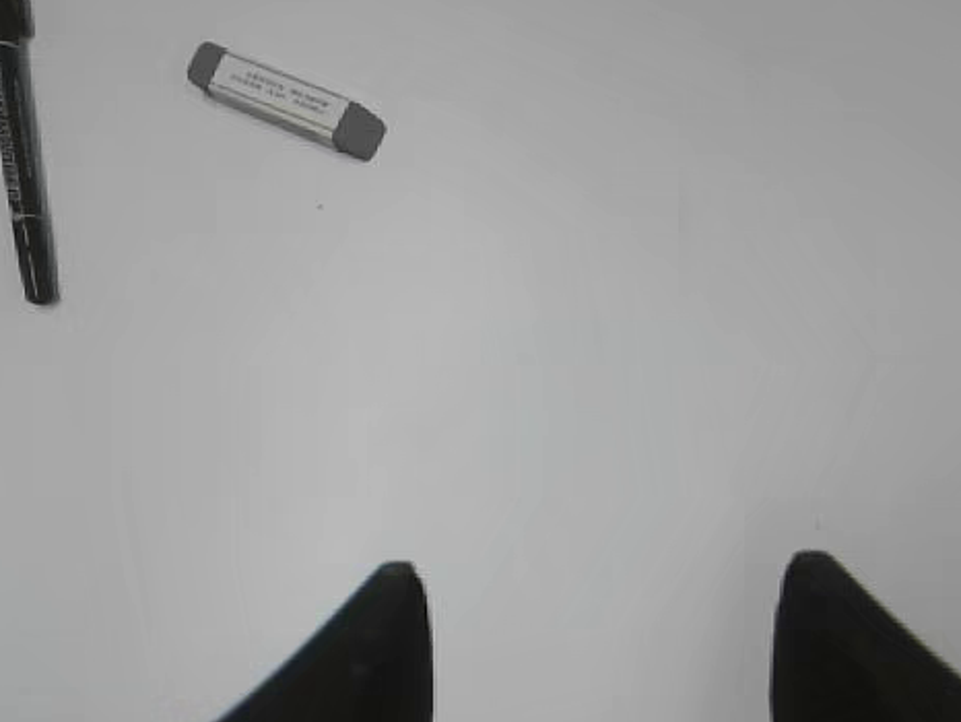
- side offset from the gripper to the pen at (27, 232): Left by 7 in
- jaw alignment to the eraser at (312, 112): Left by 4 in, then up by 1 in
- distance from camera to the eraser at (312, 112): 13 in
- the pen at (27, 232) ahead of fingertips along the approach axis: 9 in
